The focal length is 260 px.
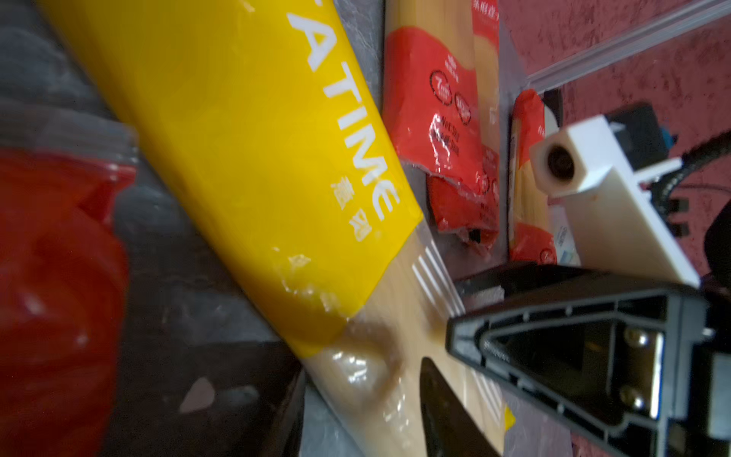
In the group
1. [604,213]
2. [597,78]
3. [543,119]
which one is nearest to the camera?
[604,213]

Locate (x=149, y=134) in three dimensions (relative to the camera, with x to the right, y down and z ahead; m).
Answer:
(-0.054, -0.022, 0.065)

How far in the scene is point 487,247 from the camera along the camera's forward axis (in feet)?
0.718

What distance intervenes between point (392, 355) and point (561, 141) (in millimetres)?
133

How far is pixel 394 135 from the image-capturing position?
0.140 metres

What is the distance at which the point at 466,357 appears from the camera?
4.17 inches

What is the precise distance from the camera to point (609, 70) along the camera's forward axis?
0.544m

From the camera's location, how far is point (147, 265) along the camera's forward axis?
70mm

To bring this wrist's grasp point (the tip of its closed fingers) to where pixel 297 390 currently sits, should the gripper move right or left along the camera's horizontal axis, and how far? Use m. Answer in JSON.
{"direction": "left", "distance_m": 0.020}

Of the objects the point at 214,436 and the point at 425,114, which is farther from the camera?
the point at 425,114

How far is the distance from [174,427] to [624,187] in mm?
189

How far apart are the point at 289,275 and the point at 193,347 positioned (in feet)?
0.109

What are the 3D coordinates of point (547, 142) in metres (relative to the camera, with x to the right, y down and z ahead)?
(0.104, -0.044, 0.144)

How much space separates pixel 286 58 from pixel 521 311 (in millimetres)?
121

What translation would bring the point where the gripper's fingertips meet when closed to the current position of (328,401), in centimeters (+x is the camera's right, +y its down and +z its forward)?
(-1.2, 1.0, 0.2)

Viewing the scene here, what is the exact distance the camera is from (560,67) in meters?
0.578

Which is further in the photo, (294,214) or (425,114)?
(425,114)

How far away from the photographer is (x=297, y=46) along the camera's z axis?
0.082m

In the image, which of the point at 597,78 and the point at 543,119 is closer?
the point at 543,119

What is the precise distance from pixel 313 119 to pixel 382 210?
0.040m

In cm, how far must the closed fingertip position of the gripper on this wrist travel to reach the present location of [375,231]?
5.0

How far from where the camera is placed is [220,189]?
7.1 centimetres

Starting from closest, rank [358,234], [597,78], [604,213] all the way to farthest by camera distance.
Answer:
[358,234]
[604,213]
[597,78]

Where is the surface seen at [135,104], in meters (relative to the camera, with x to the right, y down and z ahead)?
(-0.055, -0.028, 0.062)

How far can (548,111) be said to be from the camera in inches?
17.79

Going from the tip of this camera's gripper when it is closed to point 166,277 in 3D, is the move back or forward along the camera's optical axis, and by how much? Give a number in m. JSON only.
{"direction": "back", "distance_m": 0.021}

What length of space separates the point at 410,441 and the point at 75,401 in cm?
10.4
